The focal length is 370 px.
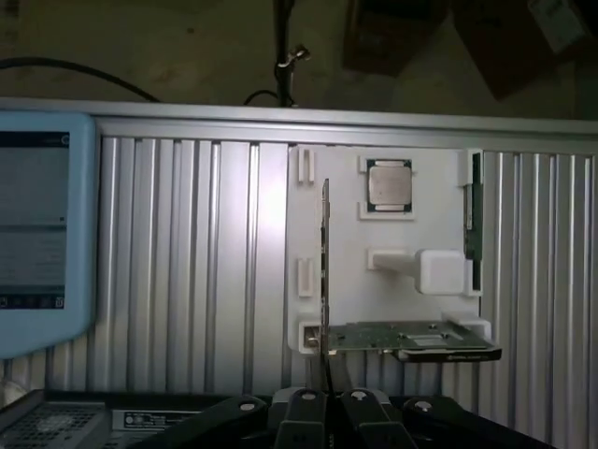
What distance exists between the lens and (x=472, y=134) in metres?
0.39

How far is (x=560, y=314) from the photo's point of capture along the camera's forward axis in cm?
38.8

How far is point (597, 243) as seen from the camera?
392 mm

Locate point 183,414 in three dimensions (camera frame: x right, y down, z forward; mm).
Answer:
(-111, 180, 353)

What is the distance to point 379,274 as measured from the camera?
1.217ft

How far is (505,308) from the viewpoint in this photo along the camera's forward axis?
38.6 cm

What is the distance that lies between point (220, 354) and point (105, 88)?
116.9 cm

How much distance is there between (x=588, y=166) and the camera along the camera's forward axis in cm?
39.5

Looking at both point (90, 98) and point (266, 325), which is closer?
point (266, 325)

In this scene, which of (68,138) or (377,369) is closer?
(68,138)

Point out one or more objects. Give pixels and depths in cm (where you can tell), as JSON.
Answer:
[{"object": "ram", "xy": [326, 281]}, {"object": "processor chip", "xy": [389, 185], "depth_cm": 36.2}, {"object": "green board", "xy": [471, 220], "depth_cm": 36.2}, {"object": "white tray", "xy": [349, 234], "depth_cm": 37.1}]

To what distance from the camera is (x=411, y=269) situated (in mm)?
278

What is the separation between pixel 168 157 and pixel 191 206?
0.181 ft

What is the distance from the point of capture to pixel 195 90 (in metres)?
1.22

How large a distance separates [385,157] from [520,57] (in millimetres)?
1041

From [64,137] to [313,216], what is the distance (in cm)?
24.5

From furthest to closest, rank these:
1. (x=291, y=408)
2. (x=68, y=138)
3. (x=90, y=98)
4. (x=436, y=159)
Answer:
(x=90, y=98), (x=436, y=159), (x=68, y=138), (x=291, y=408)

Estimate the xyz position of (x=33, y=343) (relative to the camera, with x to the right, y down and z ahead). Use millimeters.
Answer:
(-240, 104, 329)
